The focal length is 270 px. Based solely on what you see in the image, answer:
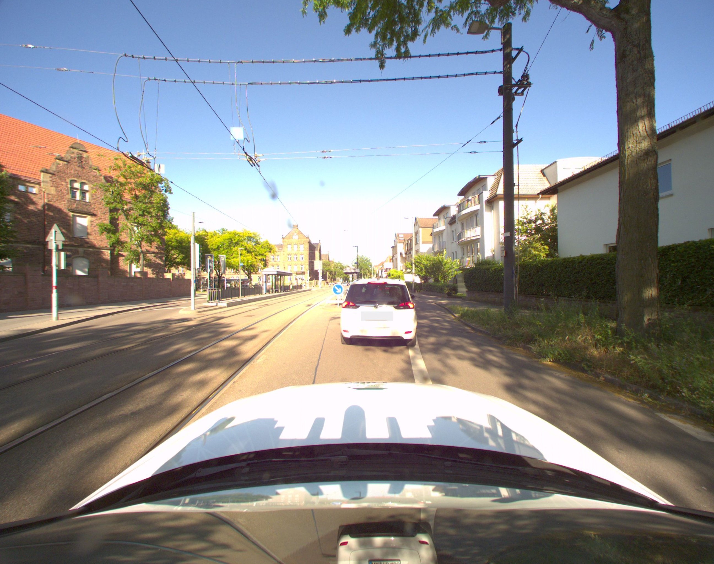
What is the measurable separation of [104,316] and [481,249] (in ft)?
90.8

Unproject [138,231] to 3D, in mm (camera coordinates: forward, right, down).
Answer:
(30776, -25724, -5557)

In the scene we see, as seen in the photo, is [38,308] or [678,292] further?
[38,308]

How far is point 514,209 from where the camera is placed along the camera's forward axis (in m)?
8.66

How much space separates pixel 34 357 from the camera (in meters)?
5.95

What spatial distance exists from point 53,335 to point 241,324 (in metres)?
5.64

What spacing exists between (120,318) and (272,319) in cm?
771

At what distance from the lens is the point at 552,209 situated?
760 inches

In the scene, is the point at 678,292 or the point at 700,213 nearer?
the point at 678,292

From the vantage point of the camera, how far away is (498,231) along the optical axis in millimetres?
23555

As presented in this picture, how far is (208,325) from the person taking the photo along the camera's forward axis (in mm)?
10096

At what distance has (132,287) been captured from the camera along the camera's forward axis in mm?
23724

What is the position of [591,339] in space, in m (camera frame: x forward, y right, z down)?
(4.67, 4.02, 1.02)

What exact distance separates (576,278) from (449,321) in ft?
15.4

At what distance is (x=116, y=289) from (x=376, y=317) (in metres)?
25.9

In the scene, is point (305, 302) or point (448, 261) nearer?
point (305, 302)

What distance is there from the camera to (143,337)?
26.5 ft

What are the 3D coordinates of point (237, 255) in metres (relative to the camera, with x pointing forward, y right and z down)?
(51.80, -24.20, -4.68)

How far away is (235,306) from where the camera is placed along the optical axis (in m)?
18.7

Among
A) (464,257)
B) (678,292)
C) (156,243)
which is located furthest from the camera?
(156,243)

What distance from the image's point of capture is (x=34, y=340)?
25.9 feet

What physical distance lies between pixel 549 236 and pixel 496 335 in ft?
46.5

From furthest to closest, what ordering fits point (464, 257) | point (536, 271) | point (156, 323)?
point (464, 257)
point (536, 271)
point (156, 323)
